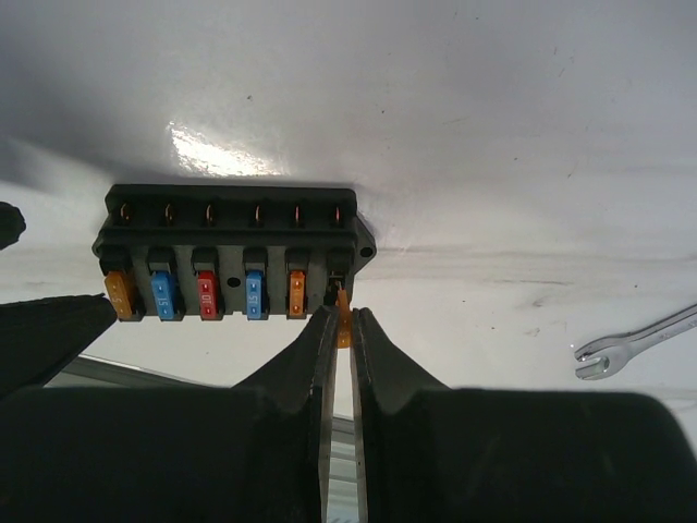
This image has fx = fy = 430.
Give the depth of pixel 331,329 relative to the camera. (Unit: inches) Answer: About 4.8 inches.
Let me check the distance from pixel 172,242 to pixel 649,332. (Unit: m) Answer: Approximately 0.258 metres.
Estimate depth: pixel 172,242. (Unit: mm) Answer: It's about 150 millimetres away.
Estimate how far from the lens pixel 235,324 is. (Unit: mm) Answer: Around 220 millimetres.
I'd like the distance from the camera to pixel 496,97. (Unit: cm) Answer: The camera is 15.5 centimetres from pixel 496,97.
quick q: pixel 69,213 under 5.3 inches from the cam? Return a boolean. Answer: False
